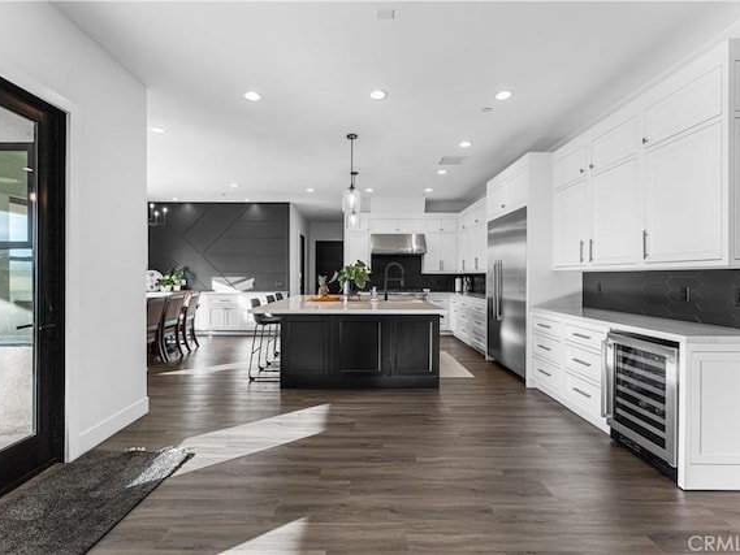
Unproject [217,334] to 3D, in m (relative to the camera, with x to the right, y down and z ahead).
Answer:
(-3.16, 1.18, 8.52)

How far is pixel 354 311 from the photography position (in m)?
4.22

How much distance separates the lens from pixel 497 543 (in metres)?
1.85

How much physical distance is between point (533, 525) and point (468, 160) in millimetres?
4697

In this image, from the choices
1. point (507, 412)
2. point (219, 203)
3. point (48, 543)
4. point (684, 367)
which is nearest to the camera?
point (48, 543)

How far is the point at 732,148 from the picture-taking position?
2377 mm

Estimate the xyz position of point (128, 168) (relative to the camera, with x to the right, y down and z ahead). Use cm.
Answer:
(-191, -86, 323)

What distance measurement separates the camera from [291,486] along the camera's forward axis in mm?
2328

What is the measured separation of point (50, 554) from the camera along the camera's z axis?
1.71 metres

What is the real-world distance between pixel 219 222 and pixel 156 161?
10.0 ft

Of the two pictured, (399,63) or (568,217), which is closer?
(399,63)

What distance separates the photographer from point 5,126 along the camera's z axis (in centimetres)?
225

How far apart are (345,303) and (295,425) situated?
1934mm

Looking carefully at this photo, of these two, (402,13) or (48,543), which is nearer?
(48,543)

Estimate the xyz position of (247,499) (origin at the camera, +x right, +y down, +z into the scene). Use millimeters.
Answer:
(-652, 1183, 2192)

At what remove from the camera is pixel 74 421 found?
8.63 feet

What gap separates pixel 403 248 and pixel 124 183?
5.84 m

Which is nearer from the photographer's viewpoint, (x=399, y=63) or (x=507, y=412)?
(x=399, y=63)

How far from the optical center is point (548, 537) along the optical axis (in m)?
1.91

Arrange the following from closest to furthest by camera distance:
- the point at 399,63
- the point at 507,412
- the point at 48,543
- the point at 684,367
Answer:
1. the point at 48,543
2. the point at 684,367
3. the point at 399,63
4. the point at 507,412

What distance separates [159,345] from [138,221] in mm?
2856

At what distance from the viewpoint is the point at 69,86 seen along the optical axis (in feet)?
8.51

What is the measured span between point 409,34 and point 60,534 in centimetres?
333
